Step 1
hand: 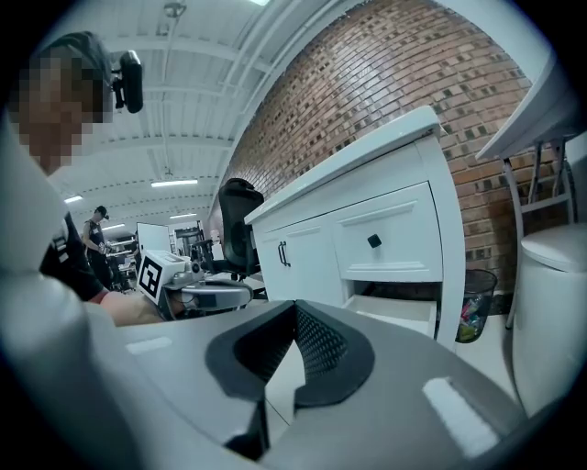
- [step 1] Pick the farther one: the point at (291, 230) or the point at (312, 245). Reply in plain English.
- Given the point at (291, 230) and the point at (312, 245), the farther one from the lens is the point at (291, 230).
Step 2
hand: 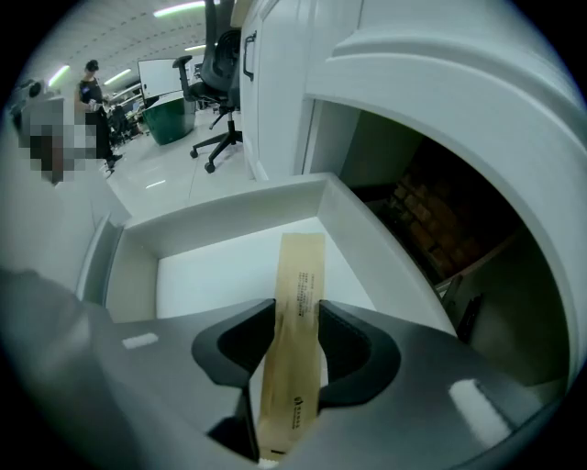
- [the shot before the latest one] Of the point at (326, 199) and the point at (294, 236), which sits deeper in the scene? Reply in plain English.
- Comparing how far the point at (326, 199) and the point at (294, 236) are from the camera, the farther is the point at (294, 236).
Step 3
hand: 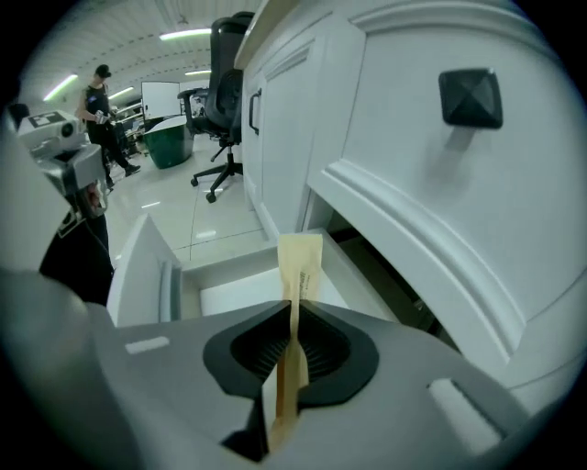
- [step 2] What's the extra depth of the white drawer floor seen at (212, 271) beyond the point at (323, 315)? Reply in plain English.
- The distance from the camera to the white drawer floor seen at (212, 271) minus the distance to the point at (323, 315) comes out to 1 inch.
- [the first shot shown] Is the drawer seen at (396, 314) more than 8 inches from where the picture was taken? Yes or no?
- yes
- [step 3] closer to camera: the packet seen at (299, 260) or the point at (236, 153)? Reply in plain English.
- Of the packet seen at (299, 260) and the point at (236, 153), nearest the camera position is the packet seen at (299, 260).
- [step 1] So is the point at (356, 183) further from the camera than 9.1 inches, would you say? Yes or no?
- yes
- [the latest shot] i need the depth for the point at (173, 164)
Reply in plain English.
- The camera is separated from the point at (173, 164) by 56 inches.
